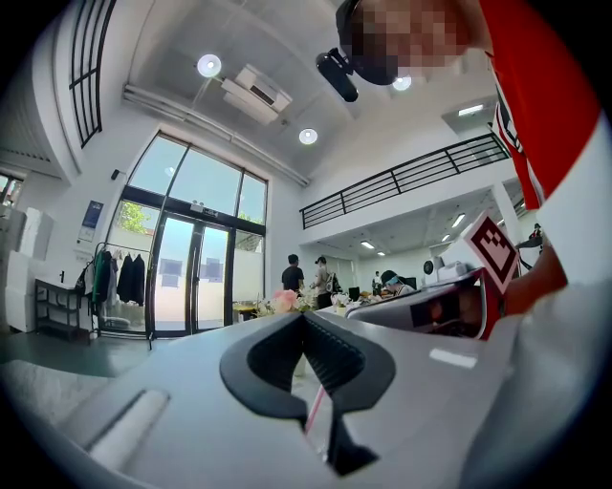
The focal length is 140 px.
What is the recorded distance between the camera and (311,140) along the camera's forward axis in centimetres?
363.9

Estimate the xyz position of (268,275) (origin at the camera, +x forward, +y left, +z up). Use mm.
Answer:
(3669, 922, -865)

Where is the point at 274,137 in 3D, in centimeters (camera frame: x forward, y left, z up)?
(421.1, 96.5, 358.4)

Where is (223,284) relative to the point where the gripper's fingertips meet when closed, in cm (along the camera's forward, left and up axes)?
(283.7, 181.1, -88.5)

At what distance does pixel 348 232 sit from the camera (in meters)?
3.953

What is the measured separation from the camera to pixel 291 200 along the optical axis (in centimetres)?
487.8

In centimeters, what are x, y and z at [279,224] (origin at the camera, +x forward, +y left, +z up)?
(426.5, 71.2, 53.1)

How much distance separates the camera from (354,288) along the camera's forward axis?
6366 millimetres

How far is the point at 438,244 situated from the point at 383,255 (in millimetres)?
3015

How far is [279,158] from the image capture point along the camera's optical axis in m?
4.623

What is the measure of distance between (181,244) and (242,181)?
95.44 inches

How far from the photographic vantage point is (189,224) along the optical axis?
2.596 meters

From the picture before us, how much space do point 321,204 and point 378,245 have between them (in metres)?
3.001

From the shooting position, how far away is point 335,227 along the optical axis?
4.086m

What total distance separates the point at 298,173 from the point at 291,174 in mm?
270

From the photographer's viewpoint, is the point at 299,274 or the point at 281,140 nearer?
the point at 299,274

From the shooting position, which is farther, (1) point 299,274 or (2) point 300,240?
(2) point 300,240

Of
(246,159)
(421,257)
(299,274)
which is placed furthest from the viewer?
(421,257)

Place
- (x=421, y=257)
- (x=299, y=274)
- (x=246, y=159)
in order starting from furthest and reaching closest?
(x=421, y=257)
(x=246, y=159)
(x=299, y=274)

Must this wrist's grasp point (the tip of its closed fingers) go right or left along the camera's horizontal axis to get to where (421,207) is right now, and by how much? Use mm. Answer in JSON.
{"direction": "right", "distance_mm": 2606}

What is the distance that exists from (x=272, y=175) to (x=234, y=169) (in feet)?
3.897

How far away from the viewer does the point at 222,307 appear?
2.804 meters

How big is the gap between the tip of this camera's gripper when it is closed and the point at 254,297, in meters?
3.808

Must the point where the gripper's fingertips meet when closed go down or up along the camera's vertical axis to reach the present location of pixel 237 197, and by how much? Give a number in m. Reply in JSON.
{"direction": "up", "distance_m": 1.300}

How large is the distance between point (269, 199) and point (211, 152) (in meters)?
2.127

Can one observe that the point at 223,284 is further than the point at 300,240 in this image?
No

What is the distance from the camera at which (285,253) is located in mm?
4213
